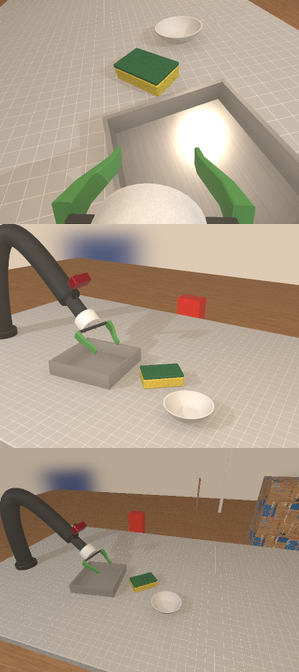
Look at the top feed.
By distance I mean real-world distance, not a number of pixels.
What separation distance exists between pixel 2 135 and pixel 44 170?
0.107 metres

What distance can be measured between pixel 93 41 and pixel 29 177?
326 mm

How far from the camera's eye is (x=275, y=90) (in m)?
0.253

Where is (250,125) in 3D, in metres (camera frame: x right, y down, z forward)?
(0.121, 0.016, 0.199)

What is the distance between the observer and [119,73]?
0.998ft

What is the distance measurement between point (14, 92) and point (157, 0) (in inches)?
19.16

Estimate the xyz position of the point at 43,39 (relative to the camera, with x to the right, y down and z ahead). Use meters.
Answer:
(-0.279, -0.190, 0.469)

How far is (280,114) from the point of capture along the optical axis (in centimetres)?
22.6

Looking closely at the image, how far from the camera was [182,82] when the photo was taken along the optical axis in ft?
0.958

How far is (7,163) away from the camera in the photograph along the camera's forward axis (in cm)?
23.8

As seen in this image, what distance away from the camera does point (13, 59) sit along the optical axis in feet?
1.373

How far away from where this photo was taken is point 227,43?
35.1 cm

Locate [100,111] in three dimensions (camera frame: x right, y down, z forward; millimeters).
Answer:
(-76, -2, 276)

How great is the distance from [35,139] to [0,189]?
0.223 feet

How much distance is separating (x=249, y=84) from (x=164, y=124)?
0.156 m

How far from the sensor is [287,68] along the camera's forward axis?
281 mm

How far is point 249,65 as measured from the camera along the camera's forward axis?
0.298 metres
